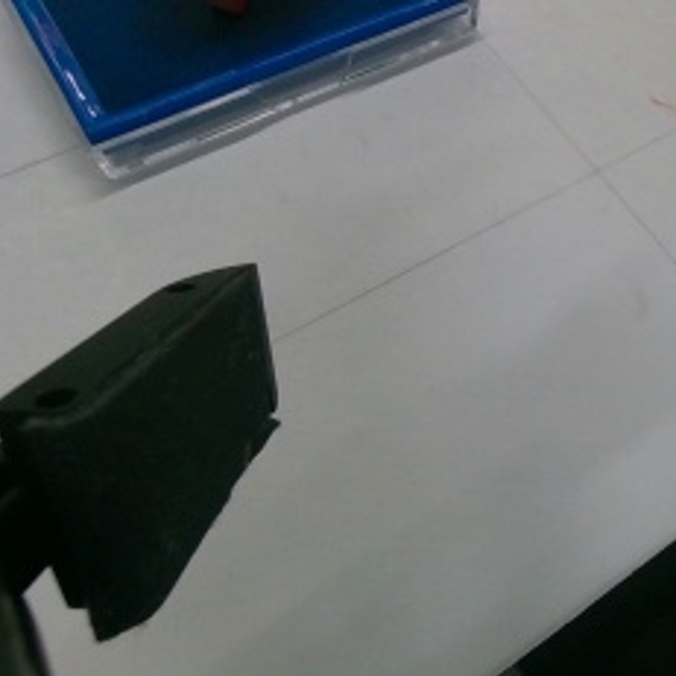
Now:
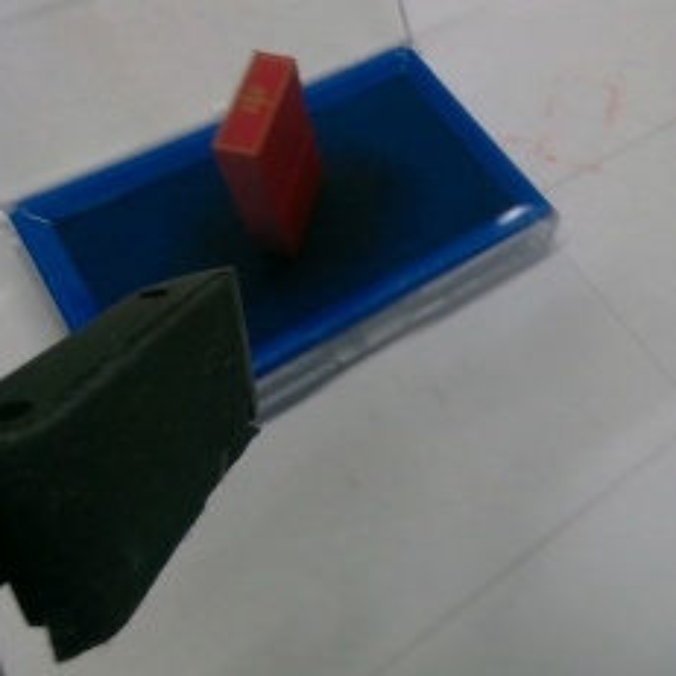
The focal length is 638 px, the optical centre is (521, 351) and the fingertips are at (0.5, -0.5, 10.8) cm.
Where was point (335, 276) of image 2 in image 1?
[275, 33]
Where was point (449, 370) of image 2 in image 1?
[375, 124]
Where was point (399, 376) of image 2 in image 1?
[330, 125]
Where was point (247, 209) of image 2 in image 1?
out of view
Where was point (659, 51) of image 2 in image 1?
out of view
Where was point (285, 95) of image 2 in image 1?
out of view
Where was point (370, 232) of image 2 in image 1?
[309, 3]
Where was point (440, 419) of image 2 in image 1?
[363, 160]
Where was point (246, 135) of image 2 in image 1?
out of view
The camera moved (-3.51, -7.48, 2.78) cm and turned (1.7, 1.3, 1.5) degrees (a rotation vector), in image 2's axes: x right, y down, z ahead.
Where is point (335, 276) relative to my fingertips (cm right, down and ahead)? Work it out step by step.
Match in image 1: (275, 33)
Lens distortion: small
With the camera's turn undone = (275, 33) rotated by (-1.7, -1.3, -1.5) degrees = (254, 60)
Shift in y = 60 - 276 = -216 px
Pixels from centre = 60 - 351 = -291 px
Depth = (focal length * move down - pixels from centre * move ahead) / shift = (638 * (-7.48) - (-291) * 2.78) / (-216) = (-4772.24 - (-808.98)) / (-216) = -3963.26 / (-216) = 18.3 cm
Right of the camera = (x - centre x) * depth / focal length = (335 - 521) * 18.3 / 638 = -5.3 cm
Down from the camera = (y - centre y) * depth / focal length = (276 - 351) * 18.3 / 638 = -2.2 cm
From the fingertips = (right, down, depth) - fingertips = (-5.3, -2.2, 18.3) - (0.5, -0.5, 10.8) = (-5.8, -1.7, 7.5) cm
Between the fingers? no
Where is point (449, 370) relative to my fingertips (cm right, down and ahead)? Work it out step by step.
Match in image 1: (375, 124)
Lens distortion: small
With the camera's turn undone = (375, 124) rotated by (-1.7, -1.3, -1.5) degrees = (356, 148)
Shift in y = 148 - 370 = -222 px
Pixels from centre = 148 - 351 = -203 px
Depth = (focal length * move down - pixels from centre * move ahead) / shift = (638 * (-7.48) - (-203) * 2.78) / (-222) = (-4772.24 - (-564.34)) / (-222) = -4207.9 / (-222) = 19.0 cm
Right of the camera = (x - centre x) * depth / focal length = (449 - 521) * 19.0 / 638 = -2.1 cm
Down from the camera = (y - centre y) * depth / focal length = (370 - 351) * 19.0 / 638 = 0.6 cm
From the fingertips = (right, down, depth) - fingertips = (-2.1, 0.6, 19.0) - (0.5, -0.5, 10.8) = (-2.6, 1.1, 8.2) cm
Between the fingers? no
